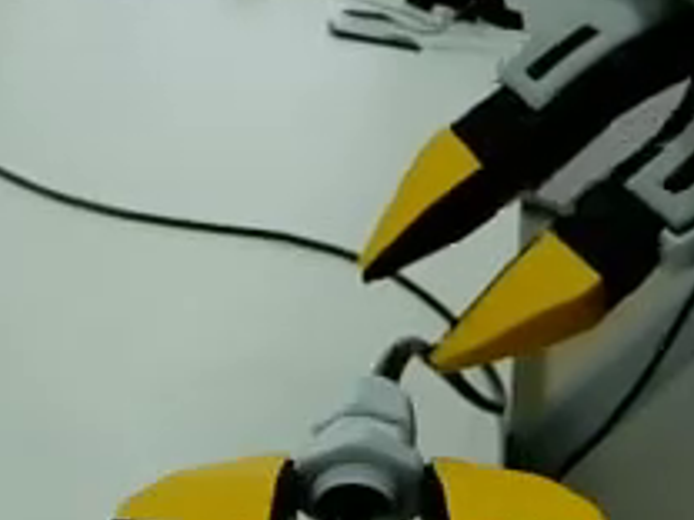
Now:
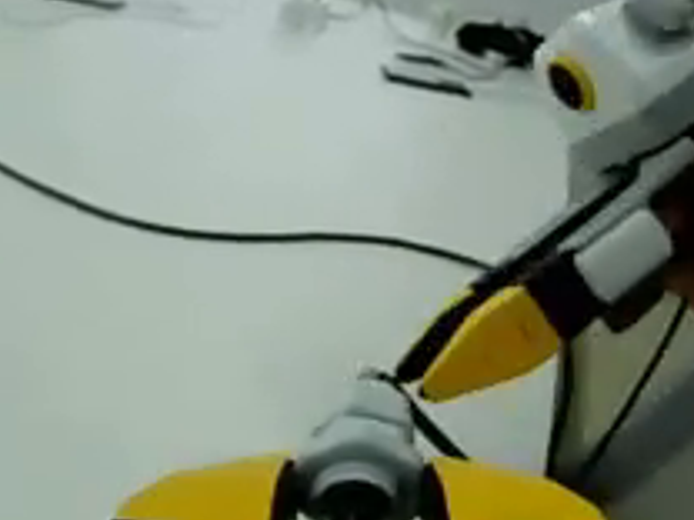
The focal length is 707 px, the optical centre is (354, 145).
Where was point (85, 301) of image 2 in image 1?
[30, 272]
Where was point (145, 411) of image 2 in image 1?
[94, 383]
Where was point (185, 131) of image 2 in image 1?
[129, 95]
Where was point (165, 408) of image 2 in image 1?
[114, 378]
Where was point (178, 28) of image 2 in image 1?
out of view
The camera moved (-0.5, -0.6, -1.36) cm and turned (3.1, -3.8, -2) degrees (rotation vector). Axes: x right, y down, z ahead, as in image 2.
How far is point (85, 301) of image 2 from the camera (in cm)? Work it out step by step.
Same point in image 1: (30, 272)
Lens distortion: too large to triangulate
Estimated depth: about 44.0 cm
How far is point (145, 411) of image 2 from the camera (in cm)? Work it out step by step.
Same point in image 1: (94, 383)
Lens distortion: too large to triangulate
Estimated depth: about 36.0 cm
